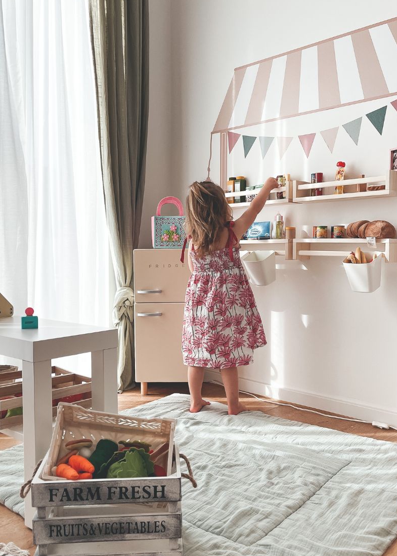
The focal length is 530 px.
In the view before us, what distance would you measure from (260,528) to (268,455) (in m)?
0.58

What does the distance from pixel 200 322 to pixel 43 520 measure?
1580 mm

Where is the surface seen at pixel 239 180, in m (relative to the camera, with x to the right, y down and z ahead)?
(0.26, -0.61, 3.33)

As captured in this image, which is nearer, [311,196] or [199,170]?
[311,196]

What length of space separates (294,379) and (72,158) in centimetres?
189

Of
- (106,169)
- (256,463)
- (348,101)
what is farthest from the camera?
(106,169)

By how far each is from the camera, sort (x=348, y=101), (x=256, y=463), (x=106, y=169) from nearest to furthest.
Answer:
(x=256, y=463) → (x=348, y=101) → (x=106, y=169)

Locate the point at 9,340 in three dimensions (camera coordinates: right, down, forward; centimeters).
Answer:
(-61, 20, 170)

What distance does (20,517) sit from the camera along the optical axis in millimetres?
1794

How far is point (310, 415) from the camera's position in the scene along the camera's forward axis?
2.94m

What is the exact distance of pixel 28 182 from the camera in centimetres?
298

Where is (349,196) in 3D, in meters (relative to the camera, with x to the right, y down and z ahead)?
(0.76, -0.41, 2.71)

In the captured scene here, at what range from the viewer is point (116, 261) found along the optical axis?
3470mm

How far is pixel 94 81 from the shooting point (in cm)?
331

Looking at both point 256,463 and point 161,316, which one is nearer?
point 256,463

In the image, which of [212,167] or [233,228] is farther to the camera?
[212,167]

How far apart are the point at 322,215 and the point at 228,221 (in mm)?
559

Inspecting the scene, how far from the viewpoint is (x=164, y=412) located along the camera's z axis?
291 centimetres

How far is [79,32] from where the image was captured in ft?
10.6

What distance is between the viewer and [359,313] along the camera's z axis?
9.44ft

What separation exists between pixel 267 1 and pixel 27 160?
1.73 meters

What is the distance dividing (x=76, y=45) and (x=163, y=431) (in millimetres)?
2509

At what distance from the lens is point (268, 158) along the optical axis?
3.24 metres
